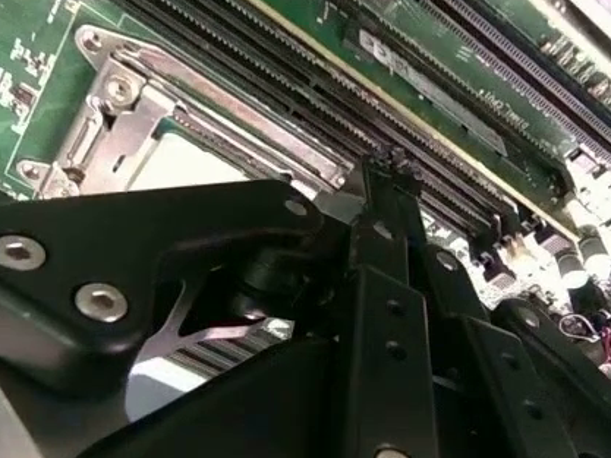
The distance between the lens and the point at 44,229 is 79 millimeters.
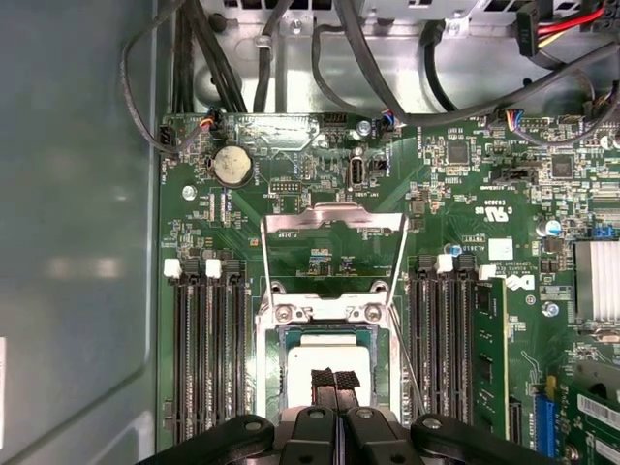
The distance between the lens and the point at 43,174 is 119 millimeters.
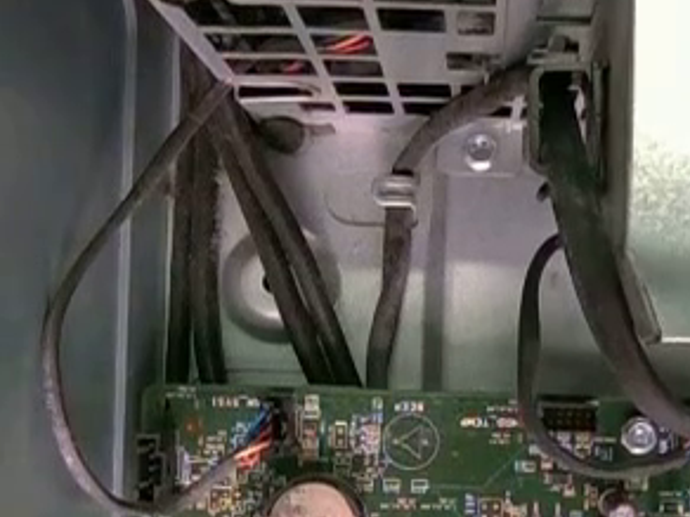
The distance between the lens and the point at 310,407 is 209 millimeters.
